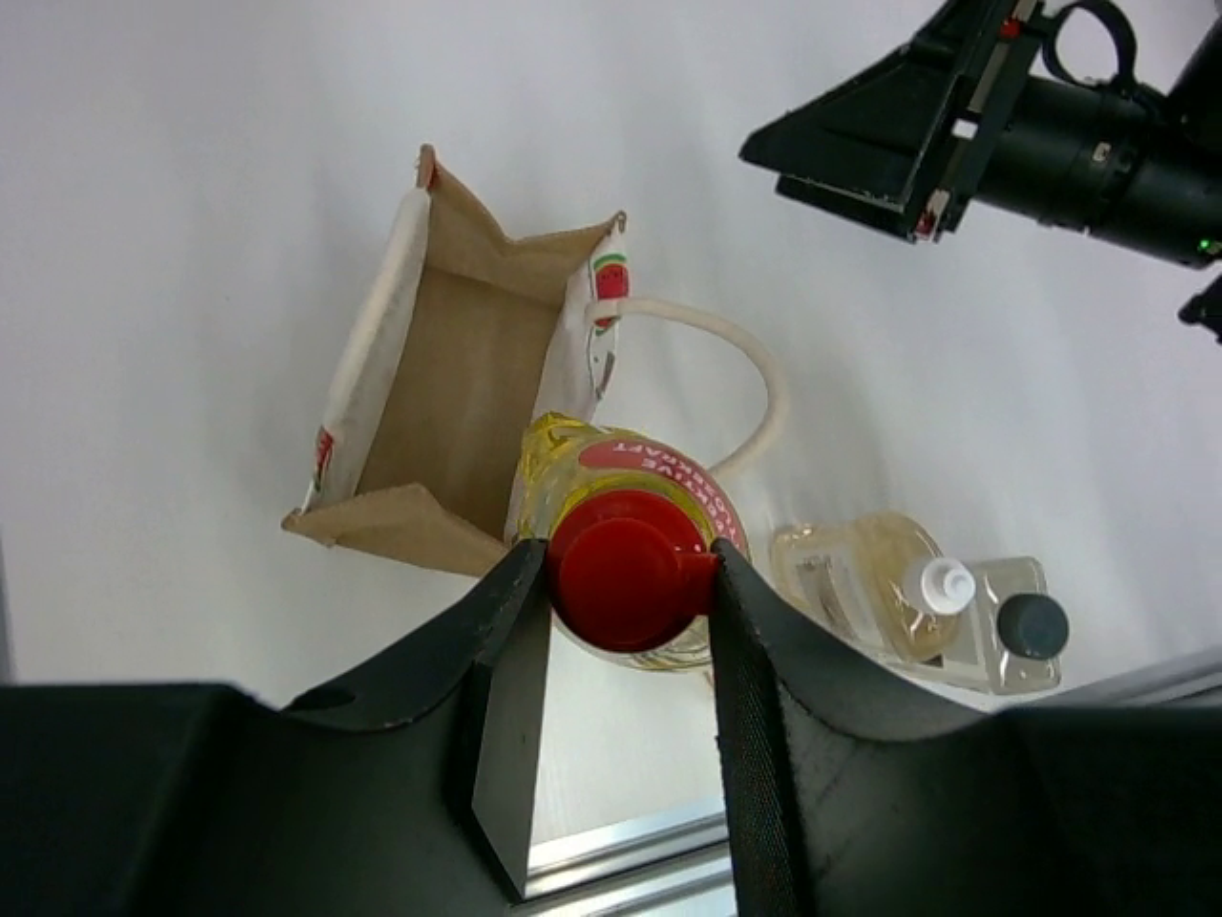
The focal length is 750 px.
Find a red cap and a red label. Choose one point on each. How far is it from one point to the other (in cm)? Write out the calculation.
Red cap: at (631, 562), depth ~ 12.8 cm
Red label: at (617, 453), depth ~ 16.6 cm
Difference in the image plane ~ 1.9 cm
Depth difference = 16.6 - 12.8 = 3.8 cm
Total distance = sqrt(difference in the image plane**2 + depth difference**2) = sqrt(1.9**2 + 3.8**2) = 4.2 cm
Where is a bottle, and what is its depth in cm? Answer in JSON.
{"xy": [631, 514], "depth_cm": 13.2}
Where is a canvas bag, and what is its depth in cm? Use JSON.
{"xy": [472, 339], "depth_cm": 54.7}
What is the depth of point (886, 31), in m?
0.67
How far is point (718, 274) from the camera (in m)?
0.60
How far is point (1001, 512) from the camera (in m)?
0.61
